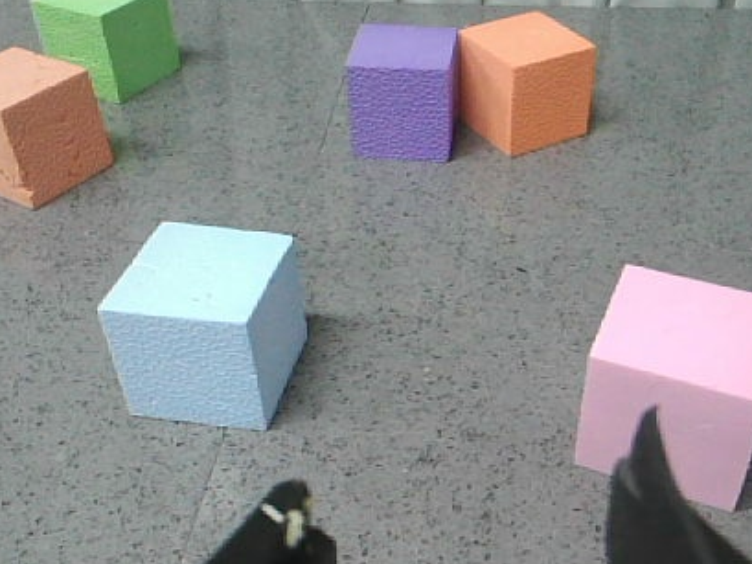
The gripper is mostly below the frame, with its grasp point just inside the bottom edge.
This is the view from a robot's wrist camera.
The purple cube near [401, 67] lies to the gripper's left.
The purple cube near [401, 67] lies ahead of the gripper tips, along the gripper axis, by 0.425 meters.
